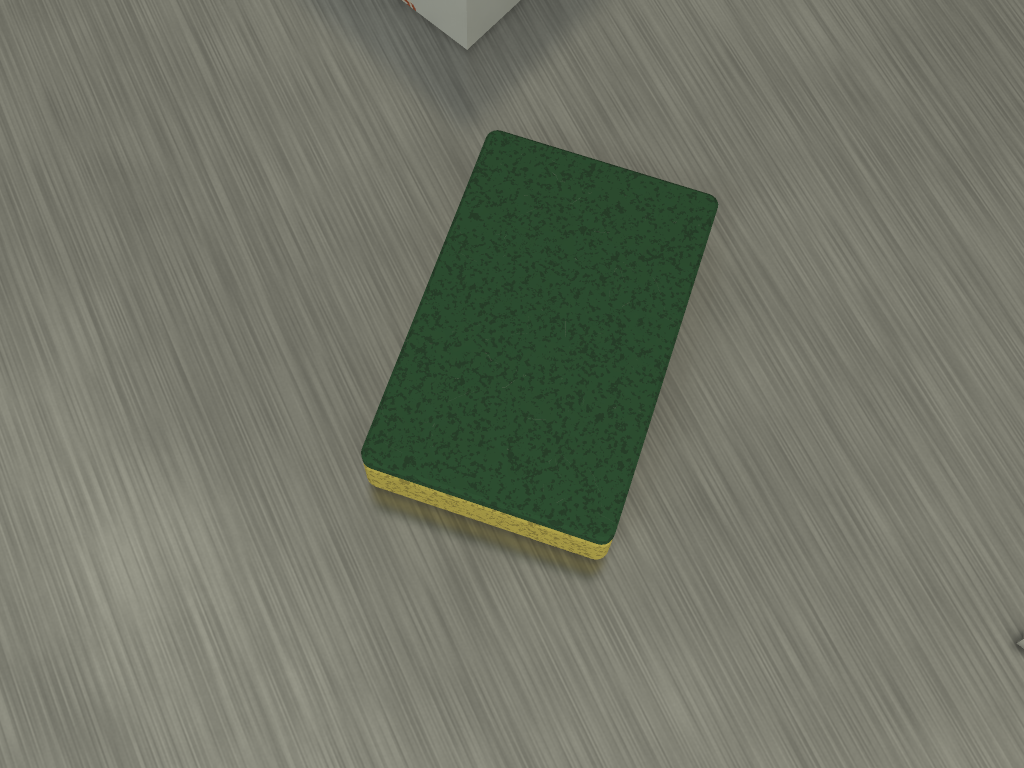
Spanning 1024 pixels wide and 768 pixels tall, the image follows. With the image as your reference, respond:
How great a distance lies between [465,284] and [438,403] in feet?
0.125

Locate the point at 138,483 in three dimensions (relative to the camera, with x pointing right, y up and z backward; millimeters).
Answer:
(-110, -29, -381)

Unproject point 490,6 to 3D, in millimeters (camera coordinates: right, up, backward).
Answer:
(-7, 126, -430)

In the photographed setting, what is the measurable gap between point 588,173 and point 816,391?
0.319ft

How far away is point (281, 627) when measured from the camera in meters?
0.366

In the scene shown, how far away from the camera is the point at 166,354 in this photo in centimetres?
39.6

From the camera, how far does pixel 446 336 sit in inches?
14.71

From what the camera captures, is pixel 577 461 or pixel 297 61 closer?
pixel 577 461

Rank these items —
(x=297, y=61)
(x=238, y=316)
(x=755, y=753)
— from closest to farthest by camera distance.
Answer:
(x=755, y=753) < (x=238, y=316) < (x=297, y=61)

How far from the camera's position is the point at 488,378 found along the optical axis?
1.211 feet

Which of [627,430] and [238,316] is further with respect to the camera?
[238,316]

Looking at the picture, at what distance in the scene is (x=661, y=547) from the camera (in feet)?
1.240

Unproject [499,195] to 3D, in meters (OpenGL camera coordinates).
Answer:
(-0.004, 0.057, -0.391)

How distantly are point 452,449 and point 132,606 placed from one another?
10.2 centimetres

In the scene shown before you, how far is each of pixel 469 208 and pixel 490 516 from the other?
3.68 inches

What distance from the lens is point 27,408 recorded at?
0.388 m

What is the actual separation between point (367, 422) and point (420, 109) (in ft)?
0.366

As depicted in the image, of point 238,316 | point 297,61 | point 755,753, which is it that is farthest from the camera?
point 297,61

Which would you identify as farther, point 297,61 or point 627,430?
point 297,61

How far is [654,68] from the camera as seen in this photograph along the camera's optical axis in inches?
17.24

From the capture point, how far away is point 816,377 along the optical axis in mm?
399

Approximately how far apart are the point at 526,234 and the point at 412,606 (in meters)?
0.115

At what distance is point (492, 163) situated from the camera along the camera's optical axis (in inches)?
15.54
